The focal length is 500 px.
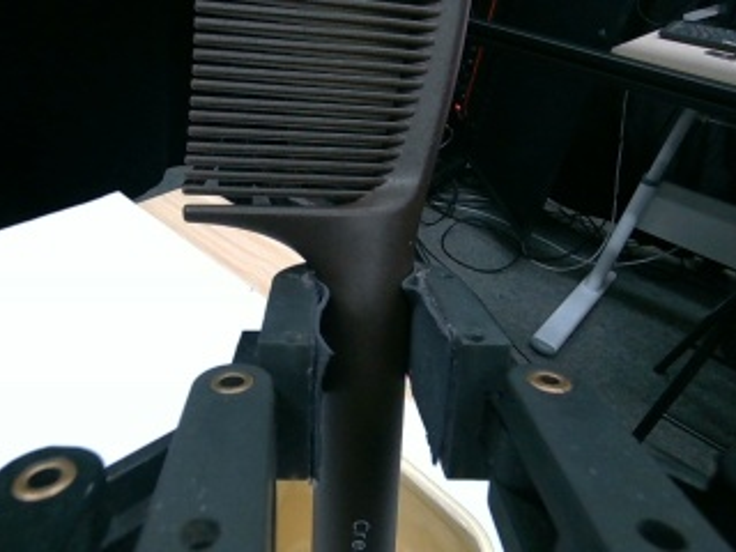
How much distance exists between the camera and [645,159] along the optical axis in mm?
1556

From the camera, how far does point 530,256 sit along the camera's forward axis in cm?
174.0

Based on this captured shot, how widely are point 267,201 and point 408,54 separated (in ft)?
0.123

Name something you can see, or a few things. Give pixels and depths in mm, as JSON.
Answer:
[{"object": "comb", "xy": [341, 148], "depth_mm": 94}]

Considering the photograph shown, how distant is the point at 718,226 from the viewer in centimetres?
134.0

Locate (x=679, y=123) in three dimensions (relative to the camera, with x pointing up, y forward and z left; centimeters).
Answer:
(36.7, 126.7, -74.4)

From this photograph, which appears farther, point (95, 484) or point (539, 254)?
point (539, 254)

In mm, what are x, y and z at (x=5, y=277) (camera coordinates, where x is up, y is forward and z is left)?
(-1, 361, 281)

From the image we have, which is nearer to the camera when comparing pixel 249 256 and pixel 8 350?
pixel 8 350

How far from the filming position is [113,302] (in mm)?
362

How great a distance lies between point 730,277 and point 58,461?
2.060 metres

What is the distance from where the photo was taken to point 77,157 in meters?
0.738

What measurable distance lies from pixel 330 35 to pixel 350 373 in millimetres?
63

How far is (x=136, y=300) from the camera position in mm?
368

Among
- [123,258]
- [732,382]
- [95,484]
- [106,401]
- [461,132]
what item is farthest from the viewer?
[461,132]

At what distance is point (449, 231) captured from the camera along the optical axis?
5.942ft

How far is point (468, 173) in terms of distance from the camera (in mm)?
2079

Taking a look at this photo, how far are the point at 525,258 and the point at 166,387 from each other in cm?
157.7
